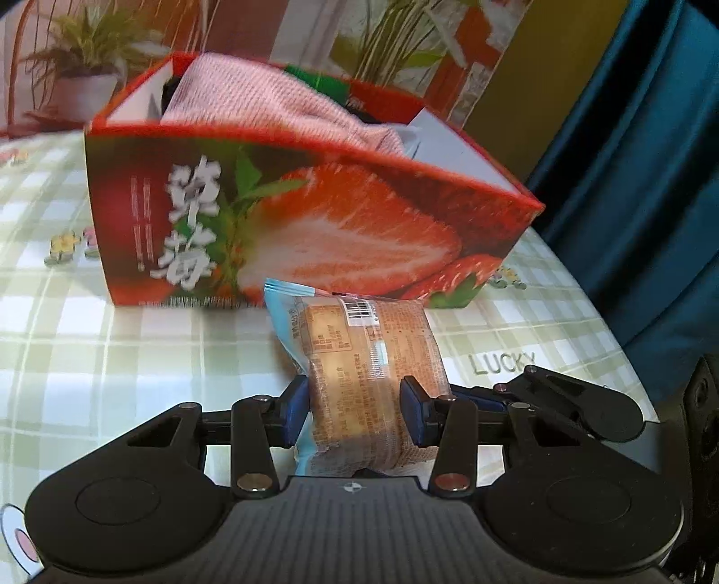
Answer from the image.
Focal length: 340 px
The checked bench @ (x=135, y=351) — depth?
It's 17.6 centimetres away.

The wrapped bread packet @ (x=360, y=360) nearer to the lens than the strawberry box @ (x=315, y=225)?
Yes.

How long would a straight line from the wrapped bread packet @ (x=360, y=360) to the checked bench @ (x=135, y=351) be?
roughly 14.0 centimetres

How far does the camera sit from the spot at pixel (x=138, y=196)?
I'd estimate 13.8 centimetres.

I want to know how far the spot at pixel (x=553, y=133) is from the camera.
Maybe 61.5 centimetres.

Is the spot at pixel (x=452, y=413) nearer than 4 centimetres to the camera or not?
No.

